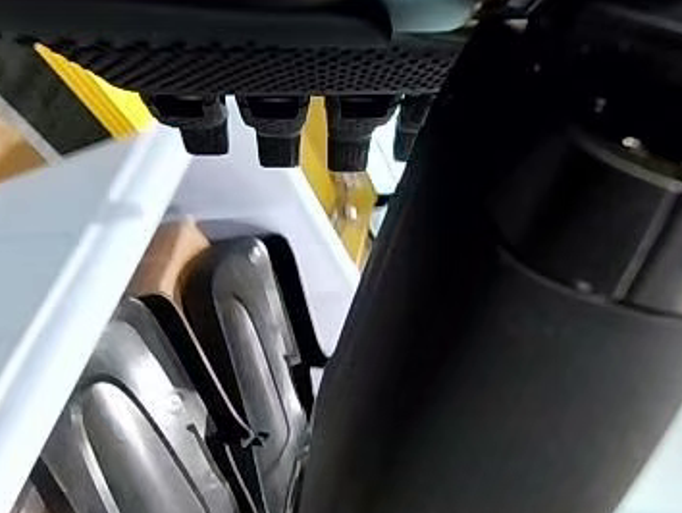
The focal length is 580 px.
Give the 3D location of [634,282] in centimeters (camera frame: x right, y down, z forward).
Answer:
(3.1, 0.3, 6.3)

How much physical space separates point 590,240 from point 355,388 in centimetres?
4.2

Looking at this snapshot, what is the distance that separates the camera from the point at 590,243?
62mm

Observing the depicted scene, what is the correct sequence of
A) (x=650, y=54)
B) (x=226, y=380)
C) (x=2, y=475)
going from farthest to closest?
1. (x=226, y=380)
2. (x=2, y=475)
3. (x=650, y=54)

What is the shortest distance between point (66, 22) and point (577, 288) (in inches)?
2.50

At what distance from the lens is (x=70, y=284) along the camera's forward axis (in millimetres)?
353

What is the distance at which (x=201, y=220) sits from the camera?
55.6 centimetres

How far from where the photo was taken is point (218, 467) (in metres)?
0.50

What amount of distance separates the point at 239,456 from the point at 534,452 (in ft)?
1.54

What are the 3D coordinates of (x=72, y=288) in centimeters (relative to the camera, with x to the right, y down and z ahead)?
(-16.1, 1.9, 35.1)

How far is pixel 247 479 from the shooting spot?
0.52 meters

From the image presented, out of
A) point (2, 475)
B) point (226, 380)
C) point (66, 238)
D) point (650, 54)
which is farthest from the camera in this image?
point (226, 380)

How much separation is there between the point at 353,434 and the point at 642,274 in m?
0.05

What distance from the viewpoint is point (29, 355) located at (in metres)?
0.33

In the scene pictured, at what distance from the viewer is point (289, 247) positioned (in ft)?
1.90

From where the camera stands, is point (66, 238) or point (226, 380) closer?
point (66, 238)

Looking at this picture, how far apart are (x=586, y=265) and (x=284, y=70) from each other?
1.93 inches

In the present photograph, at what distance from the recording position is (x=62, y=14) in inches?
2.43

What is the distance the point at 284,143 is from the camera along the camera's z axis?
180 millimetres

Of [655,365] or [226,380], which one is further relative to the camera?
[226,380]

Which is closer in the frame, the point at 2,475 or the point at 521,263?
the point at 521,263

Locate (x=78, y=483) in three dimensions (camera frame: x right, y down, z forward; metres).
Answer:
(-0.171, 0.147, 0.391)

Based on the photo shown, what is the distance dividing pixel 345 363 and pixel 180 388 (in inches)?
15.95
